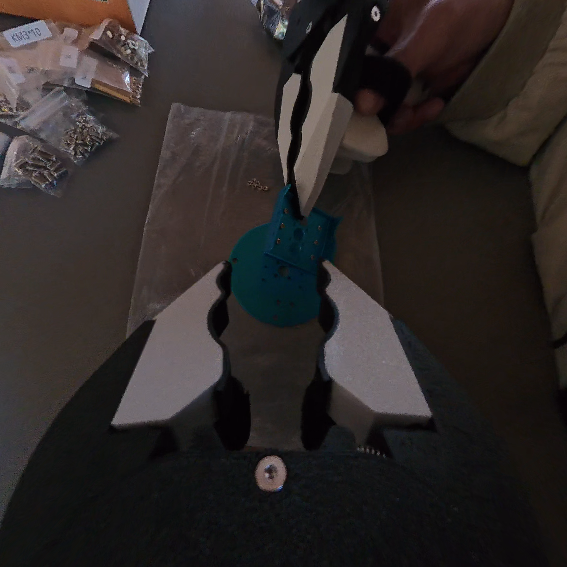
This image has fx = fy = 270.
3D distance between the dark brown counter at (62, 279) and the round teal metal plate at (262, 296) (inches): 5.1
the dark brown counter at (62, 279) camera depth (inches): 6.7
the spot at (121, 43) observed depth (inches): 8.8
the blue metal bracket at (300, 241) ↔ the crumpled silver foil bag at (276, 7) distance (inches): 9.8
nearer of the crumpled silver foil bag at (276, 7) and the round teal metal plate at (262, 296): round teal metal plate
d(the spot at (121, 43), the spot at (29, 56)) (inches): 2.7
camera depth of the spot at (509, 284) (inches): 9.0
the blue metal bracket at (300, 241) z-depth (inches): 6.7
